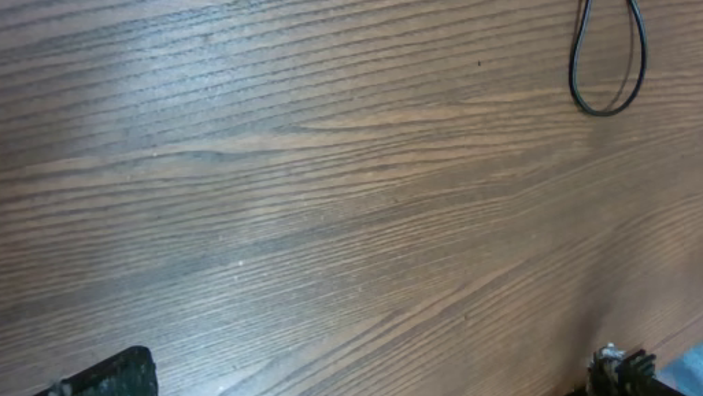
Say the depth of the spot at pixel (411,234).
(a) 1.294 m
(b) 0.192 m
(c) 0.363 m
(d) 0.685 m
c
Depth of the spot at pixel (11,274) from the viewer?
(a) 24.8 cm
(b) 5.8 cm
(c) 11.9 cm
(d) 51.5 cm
a
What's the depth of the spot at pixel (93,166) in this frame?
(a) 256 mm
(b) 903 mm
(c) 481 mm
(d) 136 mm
a
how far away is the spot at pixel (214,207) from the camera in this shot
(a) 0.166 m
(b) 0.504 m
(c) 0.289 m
c
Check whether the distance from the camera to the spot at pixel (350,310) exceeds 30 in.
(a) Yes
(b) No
b
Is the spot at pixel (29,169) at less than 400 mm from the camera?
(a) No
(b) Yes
b
